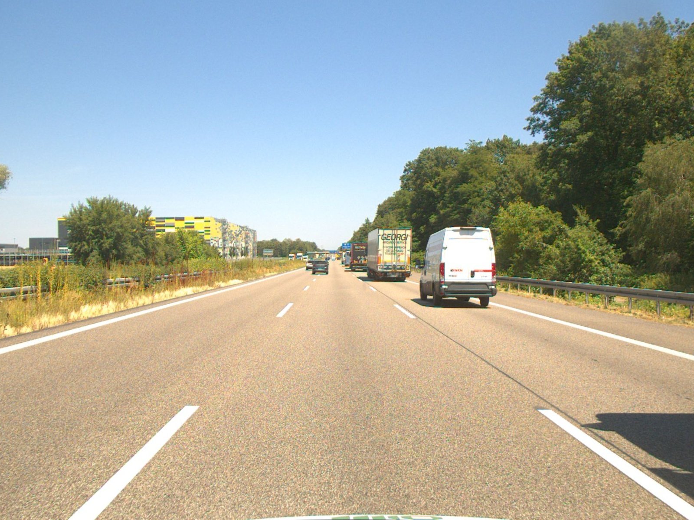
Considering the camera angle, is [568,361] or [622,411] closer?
[622,411]

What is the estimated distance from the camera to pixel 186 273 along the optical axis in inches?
1513

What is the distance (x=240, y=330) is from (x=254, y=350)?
144 inches

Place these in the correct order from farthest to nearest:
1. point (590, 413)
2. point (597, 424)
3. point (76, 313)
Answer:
point (76, 313)
point (590, 413)
point (597, 424)

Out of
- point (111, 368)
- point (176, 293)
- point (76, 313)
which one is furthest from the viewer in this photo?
point (176, 293)

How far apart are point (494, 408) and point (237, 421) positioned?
278 cm

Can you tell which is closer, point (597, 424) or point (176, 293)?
point (597, 424)

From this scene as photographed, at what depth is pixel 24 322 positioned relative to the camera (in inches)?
609

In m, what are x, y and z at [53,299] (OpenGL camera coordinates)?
(-7.49, -0.96, -17.89)

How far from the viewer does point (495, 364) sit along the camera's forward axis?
10674mm

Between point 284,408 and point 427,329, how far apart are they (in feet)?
30.5

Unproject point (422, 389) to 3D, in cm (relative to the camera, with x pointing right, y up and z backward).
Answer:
(92, -151, -857)

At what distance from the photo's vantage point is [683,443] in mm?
6067

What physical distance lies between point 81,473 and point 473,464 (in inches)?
116

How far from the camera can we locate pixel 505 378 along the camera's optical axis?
9561 millimetres

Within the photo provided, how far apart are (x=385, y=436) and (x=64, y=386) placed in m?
4.48

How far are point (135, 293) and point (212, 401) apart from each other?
2051 cm

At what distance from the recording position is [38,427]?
6656mm

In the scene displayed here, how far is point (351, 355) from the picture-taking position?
11661 mm

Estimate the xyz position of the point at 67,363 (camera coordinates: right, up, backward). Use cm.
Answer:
(-420, -148, -1053)

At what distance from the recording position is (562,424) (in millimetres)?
6771

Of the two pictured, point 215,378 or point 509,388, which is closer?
point 509,388

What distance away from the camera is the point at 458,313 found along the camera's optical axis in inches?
828
